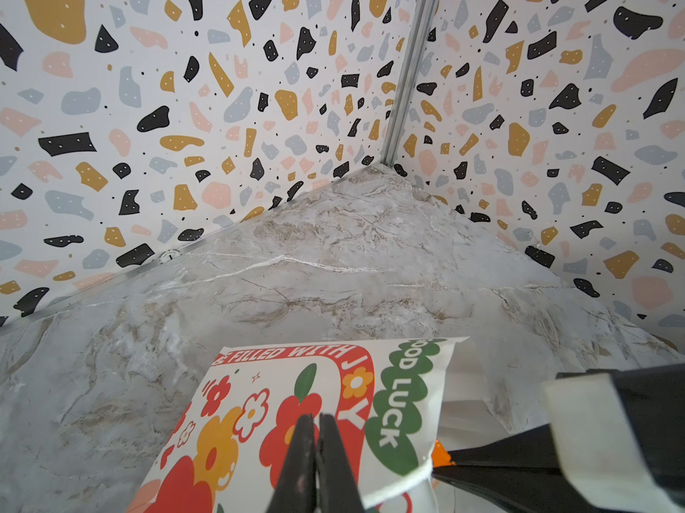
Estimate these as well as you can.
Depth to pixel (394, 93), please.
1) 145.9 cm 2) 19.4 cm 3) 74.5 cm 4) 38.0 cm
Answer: 3) 74.5 cm
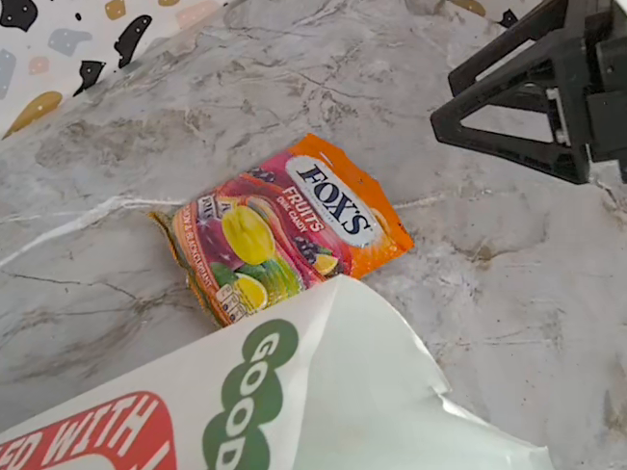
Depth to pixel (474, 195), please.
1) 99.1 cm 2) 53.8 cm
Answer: 2) 53.8 cm
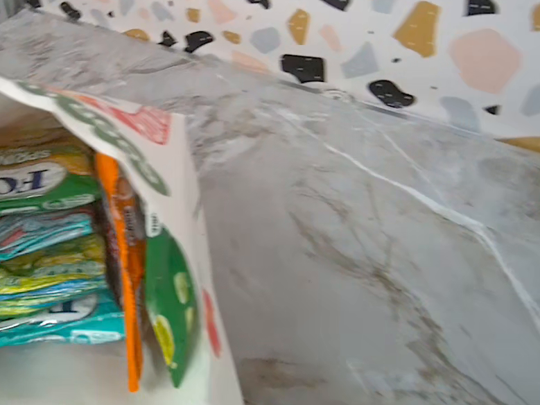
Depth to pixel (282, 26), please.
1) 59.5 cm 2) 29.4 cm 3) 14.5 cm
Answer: 1) 59.5 cm
